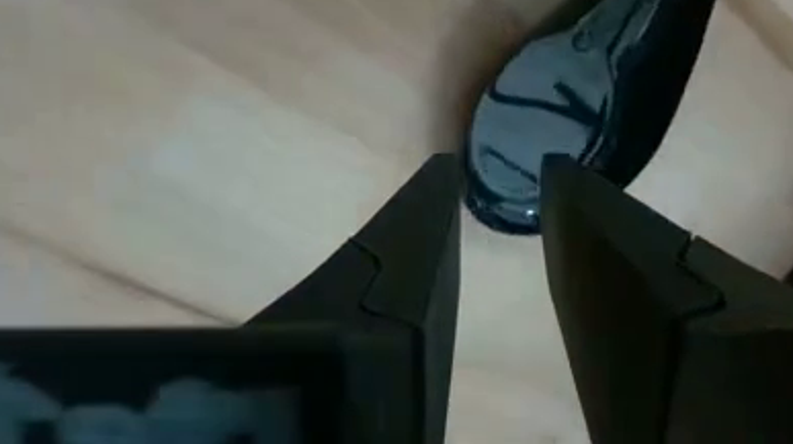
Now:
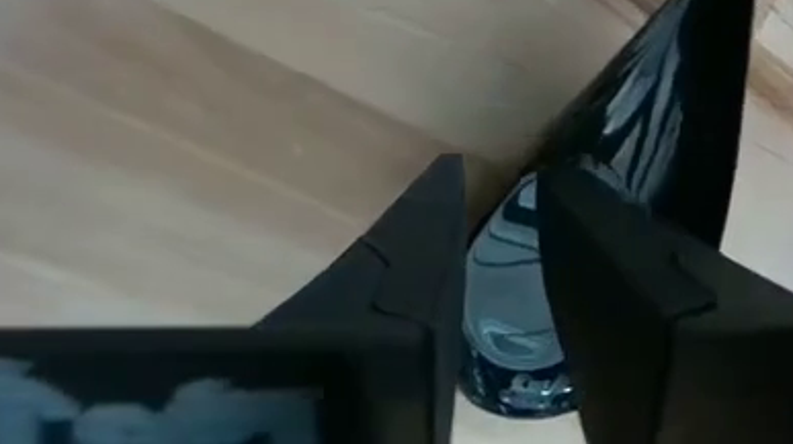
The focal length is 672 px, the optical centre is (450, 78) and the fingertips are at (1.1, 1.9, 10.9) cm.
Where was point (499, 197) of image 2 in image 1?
[516, 47]
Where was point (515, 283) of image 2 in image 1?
[521, 123]
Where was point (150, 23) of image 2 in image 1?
out of view
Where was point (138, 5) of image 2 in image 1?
out of view
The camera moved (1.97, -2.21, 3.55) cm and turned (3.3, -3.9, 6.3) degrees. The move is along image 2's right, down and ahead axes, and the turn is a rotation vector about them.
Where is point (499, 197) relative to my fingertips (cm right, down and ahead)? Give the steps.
In image 1: (516, 47)
Lens distortion: small
Corrected for the turn = (516, 47) rotated by (-3.3, 3.9, -6.3) degrees = (561, 76)
Disparity in y = 76 − 197 = -121 px
Pixels from centre = 76 − 78 = -2 px
Depth = (focal length × move down − pixels from centre × move ahead) ÷ disparity = (672 × (-2.21) − (-2) × 3.55) ÷ (-121) = (-1485.12 − (-7.1)) ÷ (-121) = -1478.02 ÷ (-121) = 12.2 cm
Right of the camera = (x − centre x) × depth ÷ focal length = (499 − 450) × 12.2 ÷ 672 = 0.9 cm
Down from the camera = (y − centre y) × depth ÷ focal length = (197 − 78) × 12.2 ÷ 672 = 2.2 cm
From the fingertips = (right, down, depth) − fingertips = (0.9, 2.2, 12.2) − (1.1, 1.9, 10.9) = (-0.2, 0.3, 1.3) cm
If I closed now, would that point be between the fingertips? maybe
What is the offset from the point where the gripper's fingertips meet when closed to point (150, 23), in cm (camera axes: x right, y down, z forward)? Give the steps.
In image 1: out of view, so can't triangulate
Depth ≈ 9.7 cm
Right of the camera = (x − centre x) × depth ÷ focal length = (150 − 450) × 9.7 ÷ 672 = -4.3 cm
Down from the camera = (y − centre y) × depth ÷ focal length = (23 − 78) × 9.7 ÷ 672 = -0.8 cm
From the fingertips = (right, down, depth) − fingertips = (-4.3, -0.8, 9.7) − (1.1, 1.9, 10.9) = (-5.4, -2.7, -1.2) cm
If I closed now, would that point be between the fingertips? no
